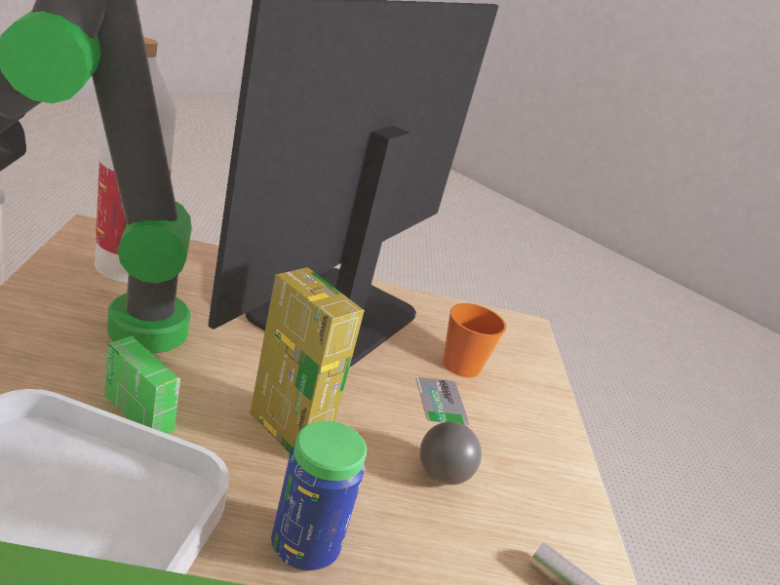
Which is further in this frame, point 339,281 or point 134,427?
point 339,281

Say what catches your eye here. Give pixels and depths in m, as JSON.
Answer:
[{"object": "ball", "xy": [450, 452], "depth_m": 0.729}]

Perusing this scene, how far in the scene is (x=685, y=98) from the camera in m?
3.407

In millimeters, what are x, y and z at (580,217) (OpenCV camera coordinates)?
(1047, -410, 3898)

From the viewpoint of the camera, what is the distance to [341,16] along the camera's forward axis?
69.7 cm

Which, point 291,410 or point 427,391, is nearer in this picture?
point 291,410

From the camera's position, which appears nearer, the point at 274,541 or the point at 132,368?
the point at 274,541

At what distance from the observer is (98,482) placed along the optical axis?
2.150 ft

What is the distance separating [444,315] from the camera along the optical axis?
1087 millimetres

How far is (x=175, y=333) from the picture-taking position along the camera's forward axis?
84.2 centimetres

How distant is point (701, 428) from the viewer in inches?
98.85

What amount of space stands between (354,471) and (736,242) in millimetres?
3322

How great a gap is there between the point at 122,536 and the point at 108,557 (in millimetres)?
23

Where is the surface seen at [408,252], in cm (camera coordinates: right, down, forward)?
(8.1, -18.2, 319.2)

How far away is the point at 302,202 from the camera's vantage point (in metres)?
0.788

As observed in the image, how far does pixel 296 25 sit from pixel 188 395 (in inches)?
16.17

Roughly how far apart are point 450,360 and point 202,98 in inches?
152.92

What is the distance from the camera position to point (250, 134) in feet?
2.143
